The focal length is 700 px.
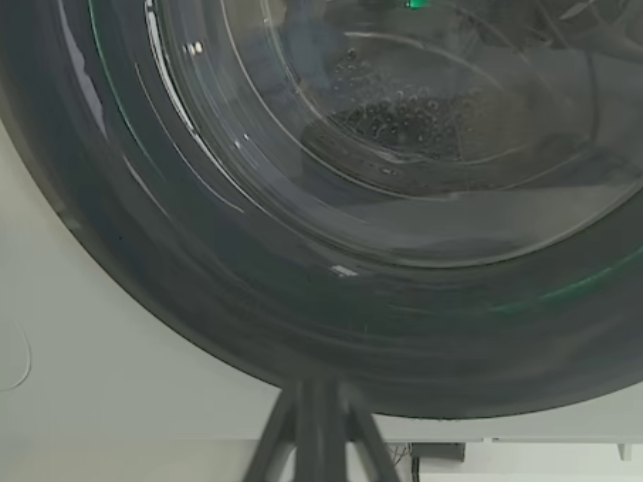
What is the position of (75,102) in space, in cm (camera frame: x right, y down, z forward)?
(-13.6, -7.6, 38.8)

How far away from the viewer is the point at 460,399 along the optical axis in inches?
16.87

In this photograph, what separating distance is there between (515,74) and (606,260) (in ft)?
0.396

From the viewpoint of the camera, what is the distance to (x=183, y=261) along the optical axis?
1.395 ft

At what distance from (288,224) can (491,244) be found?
131 mm

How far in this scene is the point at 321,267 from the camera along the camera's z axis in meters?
0.459

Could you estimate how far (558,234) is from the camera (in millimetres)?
428

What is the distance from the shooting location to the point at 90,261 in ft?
1.484

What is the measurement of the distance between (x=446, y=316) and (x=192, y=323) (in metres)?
0.157

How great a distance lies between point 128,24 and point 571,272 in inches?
11.50

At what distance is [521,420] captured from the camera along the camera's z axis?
1.533ft

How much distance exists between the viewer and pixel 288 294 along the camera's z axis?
446 millimetres

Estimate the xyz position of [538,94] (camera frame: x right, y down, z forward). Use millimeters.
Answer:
(127, -85, 419)

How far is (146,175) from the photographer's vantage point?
0.418 meters

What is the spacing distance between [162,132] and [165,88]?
0.086 ft

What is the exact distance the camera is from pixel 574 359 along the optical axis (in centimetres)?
41.0

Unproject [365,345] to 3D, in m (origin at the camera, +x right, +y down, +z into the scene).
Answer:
(0.027, 0.066, 0.432)

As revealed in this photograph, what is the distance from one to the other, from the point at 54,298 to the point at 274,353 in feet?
0.520
